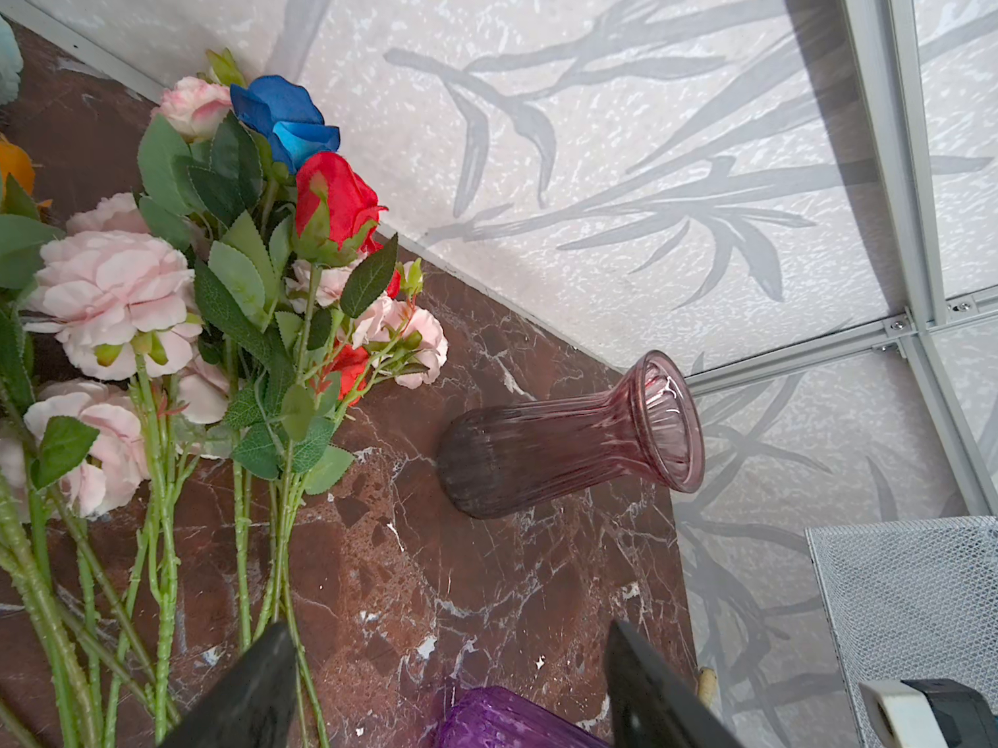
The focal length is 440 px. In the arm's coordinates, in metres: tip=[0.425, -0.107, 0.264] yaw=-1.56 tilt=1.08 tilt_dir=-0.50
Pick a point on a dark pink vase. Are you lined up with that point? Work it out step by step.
Dark pink vase: pixel (519, 454)
Going straight down, the gripper lands at: (175, 619)
Gap right in the picture ≈ 0.221 m
Gap up in the picture ≈ 0.115 m
Picture right, in the arm's axes = (cos(yaw), sin(yaw)) = (cos(-1.56), sin(-1.56)) = (0.011, -1.000)
Picture up, in the arm's axes = (-sin(yaw), cos(yaw)) = (1.000, 0.011)
Move = gap right × picture right + gap up × picture up = 0.221 × (0.011, -1.000) + 0.115 × (1.000, 0.011) = (0.117, -0.220) m
New position = tip + move = (0.425, -0.107) + (0.117, -0.220) = (0.542, -0.327) m
Length of the move = √(0.117² + (-0.220)²) = 0.249 m
Lined up (within 0.02 m)? 0.249 ≥ 0.02, so no
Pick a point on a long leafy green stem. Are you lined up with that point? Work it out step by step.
Long leafy green stem: pixel (5, 717)
Going straight down, the gripper lands at: (175, 619)
Gap right in the picture ≈ -0.055 m
Gap up in the picture ≈ -0.039 m
Picture right, in the arm's axes = (cos(yaw), sin(yaw)) = (cos(-1.56), sin(-1.56)) = (0.011, -1.000)
Picture up, in the arm's axes = (-sin(yaw), cos(yaw)) = (1.000, 0.011)
Move = gap right × picture right + gap up × picture up = -0.055 × (0.011, -1.000) + (-0.039) × (1.000, 0.011) = (-0.040, 0.055) m
New position = tip + move = (0.425, -0.107) + (-0.040, 0.055) = (0.385, -0.052) m
Length of the move = √((-0.040)² + 0.055²) = 0.068 m
Lined up (within 0.02 m)? 0.068 ≥ 0.02, so no
